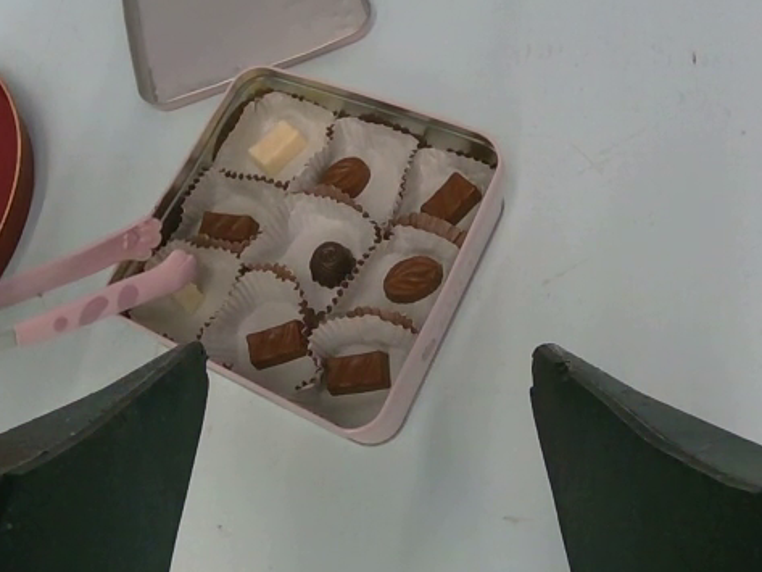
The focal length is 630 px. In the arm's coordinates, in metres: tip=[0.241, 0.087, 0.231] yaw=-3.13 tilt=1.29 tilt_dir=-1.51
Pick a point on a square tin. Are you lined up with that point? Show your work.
Square tin: pixel (448, 310)
Where the gripper would land if lowered straight down: (446, 466)
Gap right in the image ≈ 0.007 m
Gap up in the image ≈ 0.080 m
Image right, in the arm's axes = (cos(yaw), sin(yaw)) = (cos(-3.13), sin(-3.13)) = (-1.000, -0.012)
Image up, in the arm's axes = (-sin(yaw), cos(yaw)) = (0.012, -1.000)
Move = gap right · image right + gap up · image up = 0.007 · (-1.000, -0.012) + 0.080 · (0.012, -1.000) = (-0.006, -0.080) m
Target = tip + move = (0.241, 0.087) + (-0.006, -0.080) = (0.235, 0.007) m
Distance to move = √((-0.006)² + (-0.080)²) = 0.080 m
Lined up (within 0.02 m)? 0.080 ≥ 0.02, so no
